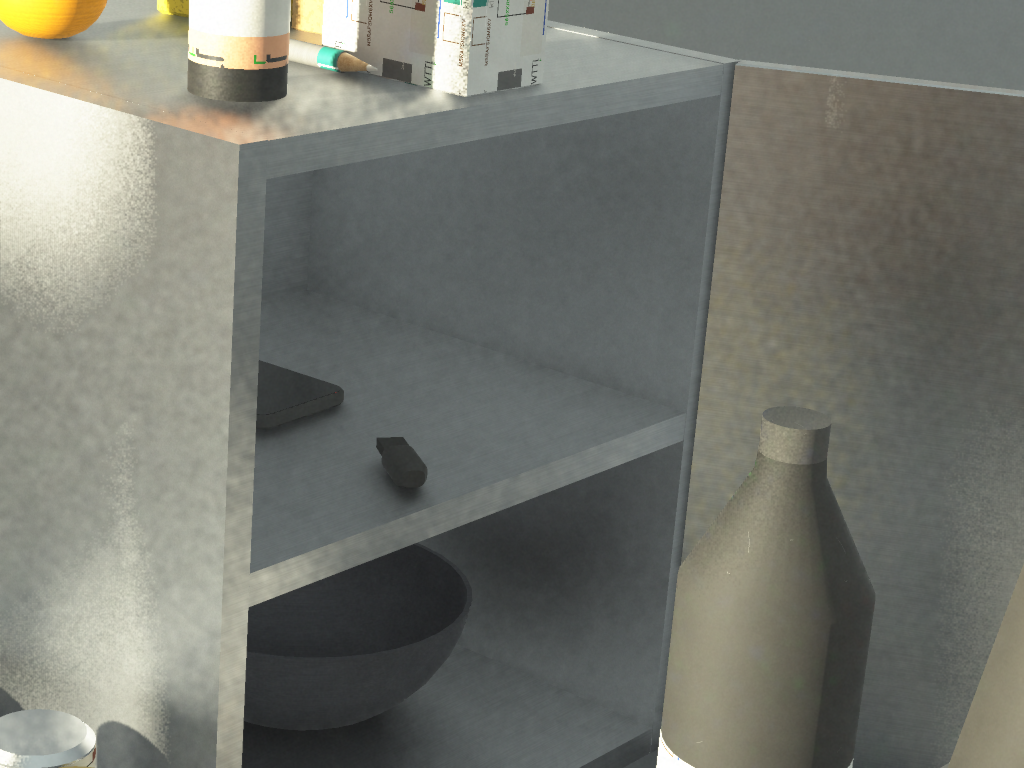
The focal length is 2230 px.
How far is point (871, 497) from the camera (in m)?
1.259
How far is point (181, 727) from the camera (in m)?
1.028
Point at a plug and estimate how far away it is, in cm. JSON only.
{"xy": [401, 462], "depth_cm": 111.2}
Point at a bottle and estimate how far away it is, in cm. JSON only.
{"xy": [771, 618], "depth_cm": 95.2}
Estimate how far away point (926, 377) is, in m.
1.232
